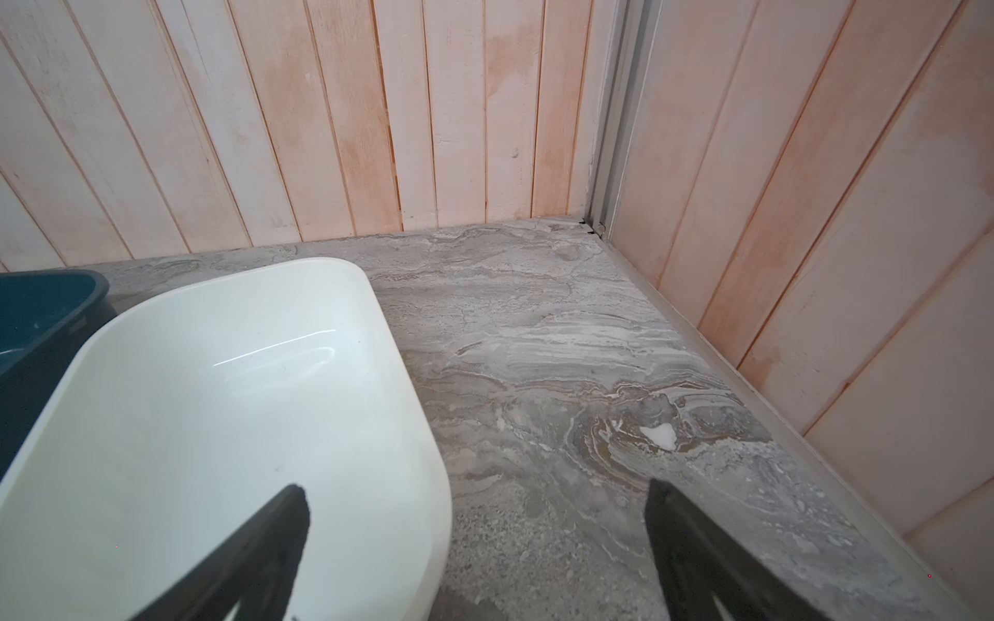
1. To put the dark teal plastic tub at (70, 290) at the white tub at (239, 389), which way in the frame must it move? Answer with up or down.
down
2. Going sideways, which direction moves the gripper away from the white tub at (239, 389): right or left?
right
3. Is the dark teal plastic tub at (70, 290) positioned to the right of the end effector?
no
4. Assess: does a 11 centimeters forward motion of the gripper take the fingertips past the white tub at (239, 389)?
no
